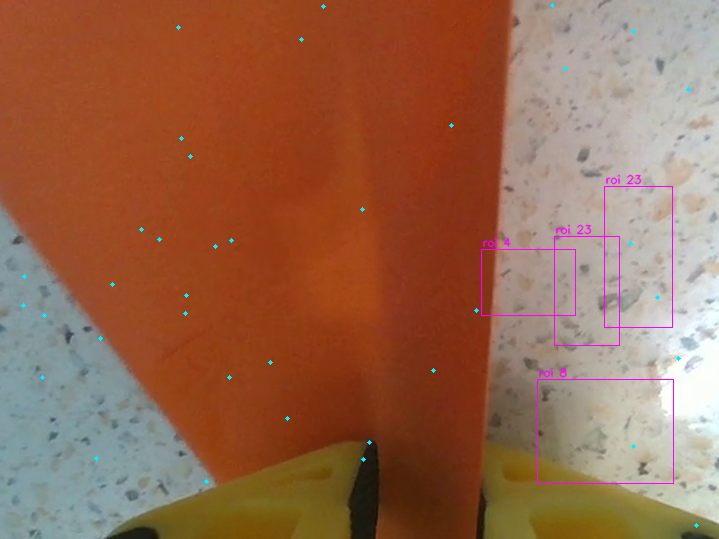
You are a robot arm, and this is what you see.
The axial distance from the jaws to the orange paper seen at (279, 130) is 20 millimetres.
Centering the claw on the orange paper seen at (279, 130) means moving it 22 millimetres to the left and 51 millimetres up.
